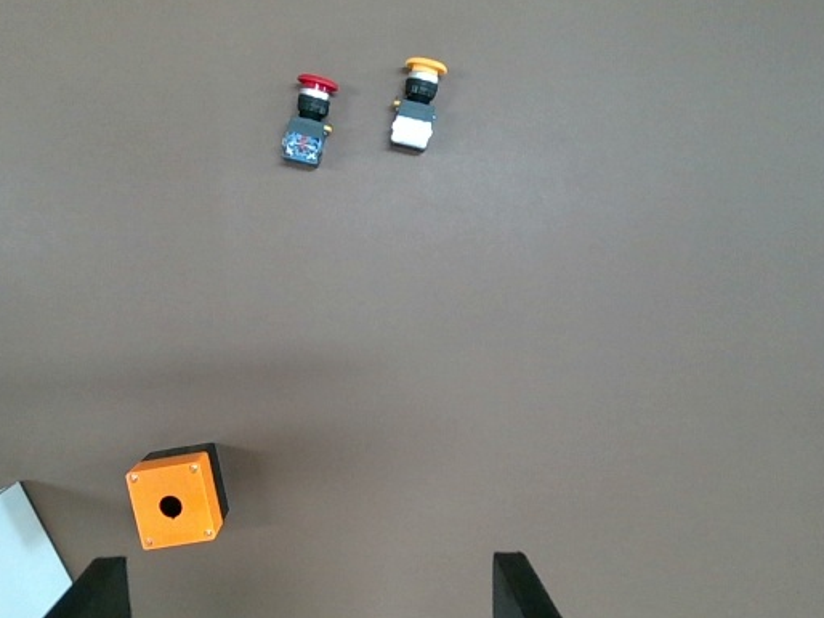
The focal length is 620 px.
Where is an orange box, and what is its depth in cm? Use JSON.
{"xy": [178, 496], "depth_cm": 58.2}
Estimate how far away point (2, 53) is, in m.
0.586
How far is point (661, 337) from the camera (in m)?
0.616
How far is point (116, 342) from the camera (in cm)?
62.5
